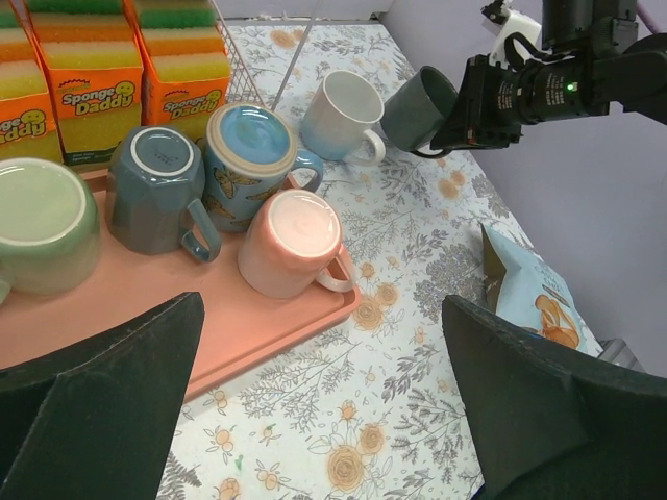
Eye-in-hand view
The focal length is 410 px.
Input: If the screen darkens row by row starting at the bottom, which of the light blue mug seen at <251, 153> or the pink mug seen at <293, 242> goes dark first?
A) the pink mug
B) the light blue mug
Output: A)
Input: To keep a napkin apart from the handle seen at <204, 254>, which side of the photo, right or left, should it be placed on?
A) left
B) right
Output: B)
